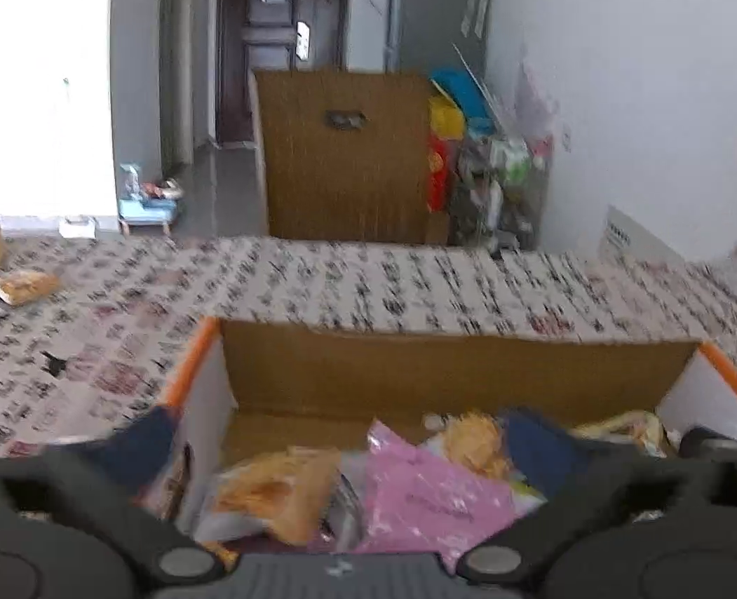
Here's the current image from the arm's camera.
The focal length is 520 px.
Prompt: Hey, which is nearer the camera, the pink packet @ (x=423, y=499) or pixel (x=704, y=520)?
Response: Pixel (x=704, y=520)

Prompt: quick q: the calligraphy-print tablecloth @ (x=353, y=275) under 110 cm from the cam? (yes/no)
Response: Yes

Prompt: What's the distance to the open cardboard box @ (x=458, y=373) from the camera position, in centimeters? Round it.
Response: About 32 cm

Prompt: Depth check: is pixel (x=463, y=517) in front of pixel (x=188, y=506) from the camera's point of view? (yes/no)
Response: Yes

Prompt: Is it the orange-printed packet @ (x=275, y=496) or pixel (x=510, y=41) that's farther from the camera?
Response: Pixel (x=510, y=41)

